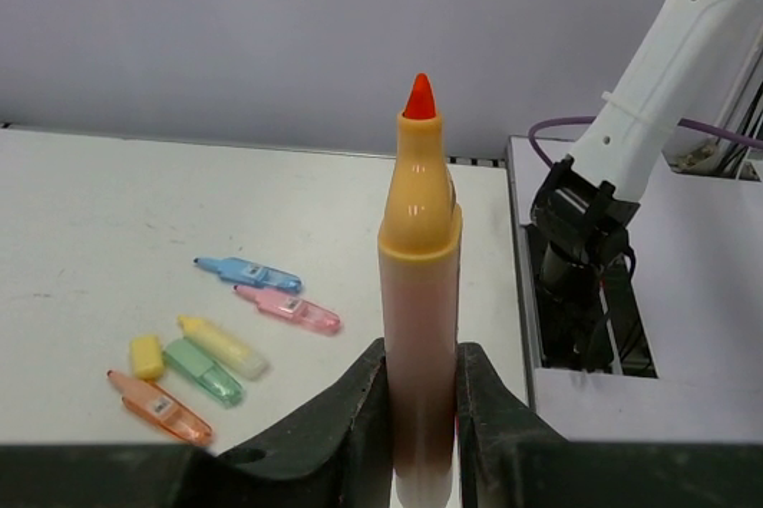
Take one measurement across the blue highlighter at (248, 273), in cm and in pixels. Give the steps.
Real span ≈ 11.9 cm
Endpoints: (193, 262), (302, 284)
Span in the image = √((302 − 193)² + (284 − 262)²) = 111 px
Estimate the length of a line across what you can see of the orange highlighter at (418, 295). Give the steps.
Real span ≈ 1.4 cm
Endpoints: (382, 294), (457, 297)
Span in the image = √((457 − 382)² + (297 − 294)²) = 75 px
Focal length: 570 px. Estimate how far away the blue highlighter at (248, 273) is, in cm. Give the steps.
Distance = focal length × real span ÷ span in the image = 570 × 11.9 ÷ 111 = 61.1 cm
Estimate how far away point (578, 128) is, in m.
0.787
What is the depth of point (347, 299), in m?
0.572
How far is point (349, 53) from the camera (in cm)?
70.7
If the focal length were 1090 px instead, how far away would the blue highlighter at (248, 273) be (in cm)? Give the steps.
Distance = focal length × real span ÷ span in the image = 1090 × 11.9 ÷ 111 = 116.9 cm
